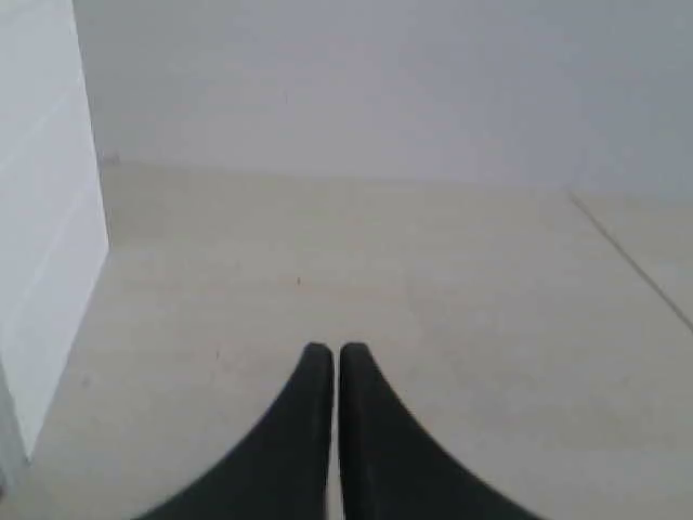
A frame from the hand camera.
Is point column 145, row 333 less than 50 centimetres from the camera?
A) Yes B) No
A

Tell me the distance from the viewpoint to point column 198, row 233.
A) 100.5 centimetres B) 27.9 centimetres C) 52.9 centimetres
C

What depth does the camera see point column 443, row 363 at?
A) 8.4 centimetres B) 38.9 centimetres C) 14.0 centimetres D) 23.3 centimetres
B

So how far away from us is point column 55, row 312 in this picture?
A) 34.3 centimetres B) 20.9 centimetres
A

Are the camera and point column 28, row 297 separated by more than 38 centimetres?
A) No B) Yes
A

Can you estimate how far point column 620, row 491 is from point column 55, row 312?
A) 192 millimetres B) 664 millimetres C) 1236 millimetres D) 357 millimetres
D

